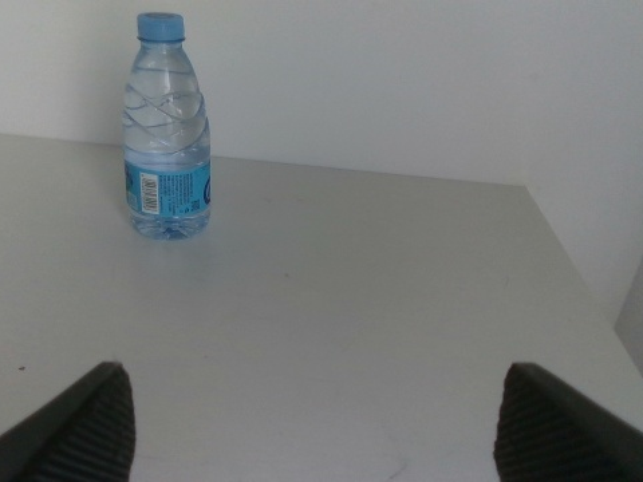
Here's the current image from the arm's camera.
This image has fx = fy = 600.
if the hand moves 5.9 inches straight ahead, does it still fall short of the bottle at (164,119)
Yep
Estimate the left/right move needed to align the gripper with the bottle at (164,119).
Left by 3.9 inches
